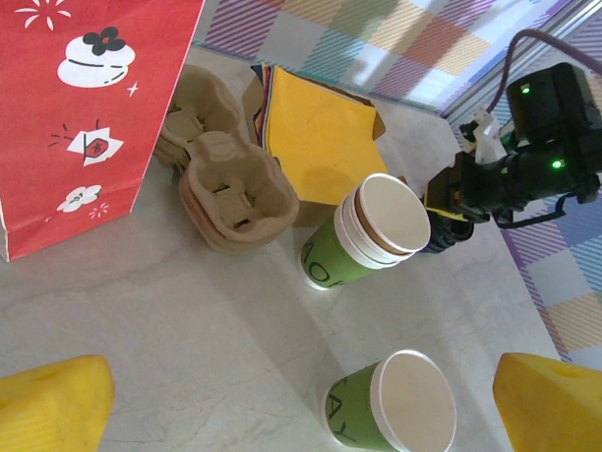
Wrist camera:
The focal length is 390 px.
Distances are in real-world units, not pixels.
Straight-line distance, point <550, 438> to point <454, 262>: 604mm.
Judging by eye, point <334, 376> is 422mm from the camera.
The distance from the camera to point <454, 262> is 642mm.
The camera is separated from point <349, 164> by 544mm.
From the lens, point <550, 438> is about 75mm away.
The distance of point <199, 56> from point <367, 369> is about 469mm.
